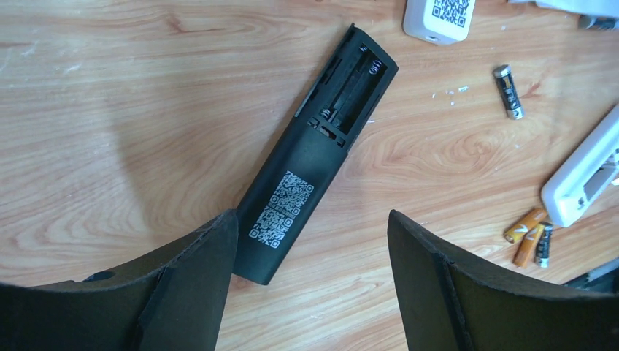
tool tip to the dark grey battery at column 501, row 72, distance please
(in cm) Round it.
About 18 cm.
